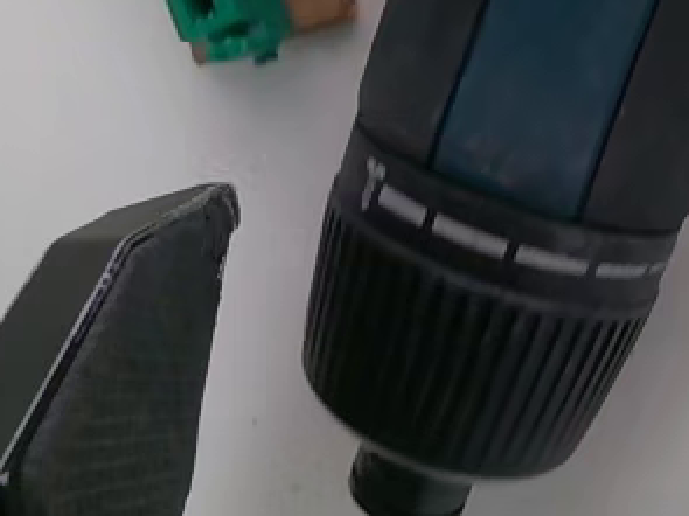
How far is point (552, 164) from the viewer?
3.51 inches

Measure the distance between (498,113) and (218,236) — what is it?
0.036 metres

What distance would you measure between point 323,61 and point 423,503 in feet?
0.206

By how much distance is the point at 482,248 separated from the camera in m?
0.093

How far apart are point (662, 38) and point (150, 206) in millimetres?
55

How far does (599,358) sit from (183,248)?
45mm

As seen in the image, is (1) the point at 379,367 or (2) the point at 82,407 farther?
(1) the point at 379,367

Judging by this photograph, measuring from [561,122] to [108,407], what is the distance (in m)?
0.048

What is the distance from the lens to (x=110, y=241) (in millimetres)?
82

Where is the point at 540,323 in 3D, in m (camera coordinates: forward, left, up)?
(0.094, -0.020, -0.007)

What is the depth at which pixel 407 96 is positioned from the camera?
0.094m

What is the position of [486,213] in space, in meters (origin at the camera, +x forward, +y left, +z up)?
(0.092, -0.014, 0.004)

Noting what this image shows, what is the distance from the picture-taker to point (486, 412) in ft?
0.330

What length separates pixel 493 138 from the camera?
0.090 m

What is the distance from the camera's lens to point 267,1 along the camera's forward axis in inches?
4.94

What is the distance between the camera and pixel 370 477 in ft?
0.368

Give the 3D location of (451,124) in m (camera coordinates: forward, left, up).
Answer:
(0.092, -0.011, 0.013)

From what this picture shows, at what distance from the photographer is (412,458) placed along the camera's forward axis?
10.5 centimetres

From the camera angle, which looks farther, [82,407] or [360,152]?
[360,152]
